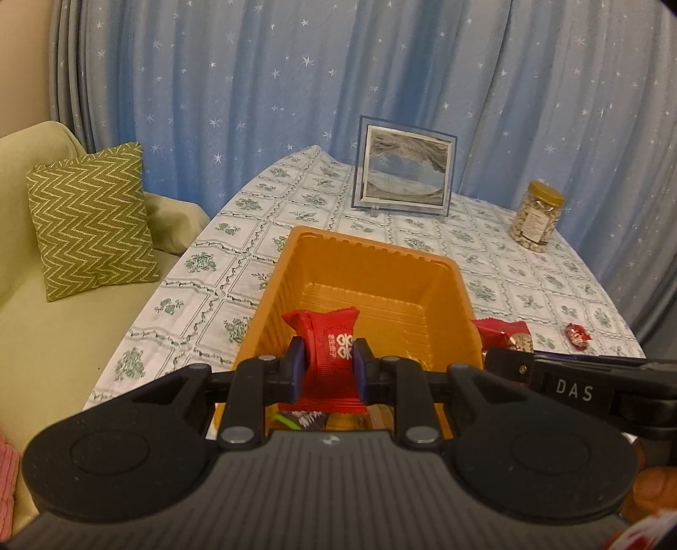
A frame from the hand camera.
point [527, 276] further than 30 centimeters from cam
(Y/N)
Y
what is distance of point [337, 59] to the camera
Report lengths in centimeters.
The camera is 69.6 centimeters from point [337, 59].
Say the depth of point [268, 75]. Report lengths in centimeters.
74.4 centimeters.
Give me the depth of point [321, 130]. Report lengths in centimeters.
Roughly 81.7 centimeters.
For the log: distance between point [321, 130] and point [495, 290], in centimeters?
About 62.0 centimeters.
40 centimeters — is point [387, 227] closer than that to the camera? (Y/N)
N
